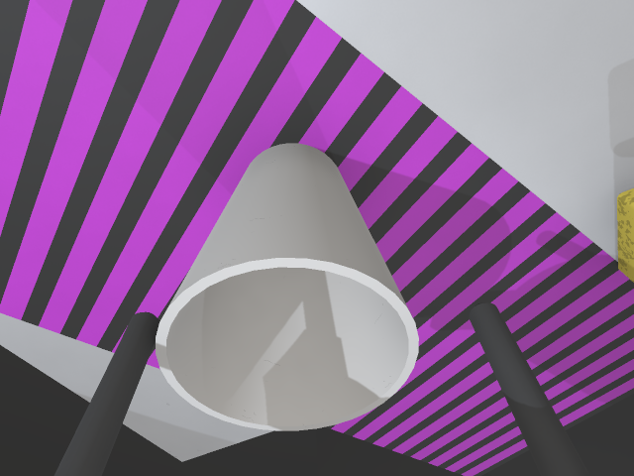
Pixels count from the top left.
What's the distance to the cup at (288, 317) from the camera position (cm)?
About 17.2 cm
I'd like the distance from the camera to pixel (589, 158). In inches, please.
About 8.0 in
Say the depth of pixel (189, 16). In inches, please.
About 6.3 in
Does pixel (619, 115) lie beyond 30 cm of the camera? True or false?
False
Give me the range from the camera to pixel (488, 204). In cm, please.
About 21.7 cm
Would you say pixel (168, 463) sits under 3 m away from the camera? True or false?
True
